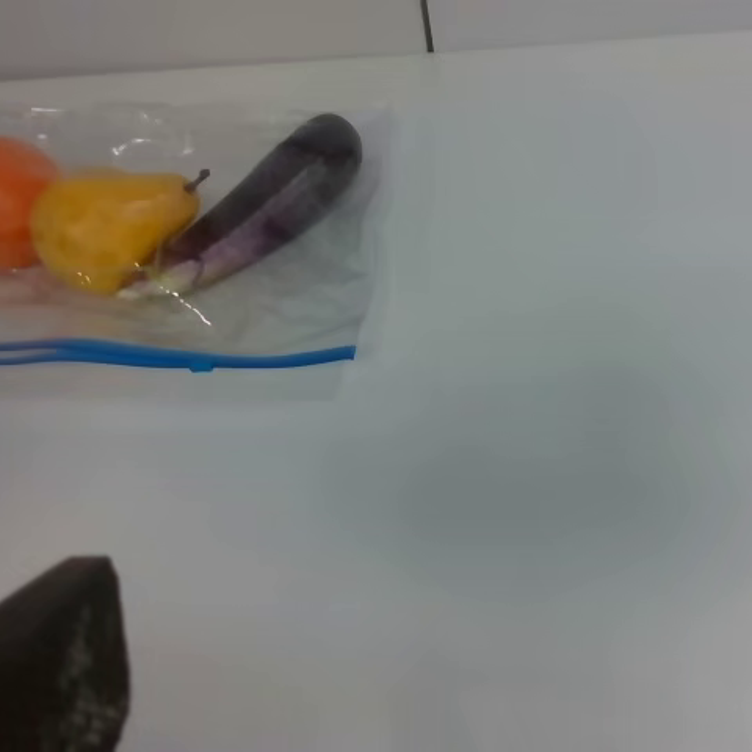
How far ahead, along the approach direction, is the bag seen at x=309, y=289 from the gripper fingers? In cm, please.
~42.4 cm

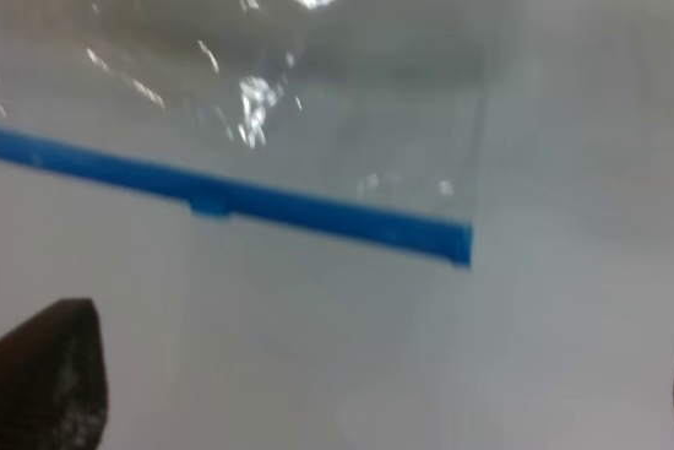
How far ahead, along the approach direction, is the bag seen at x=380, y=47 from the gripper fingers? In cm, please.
~13.0 cm

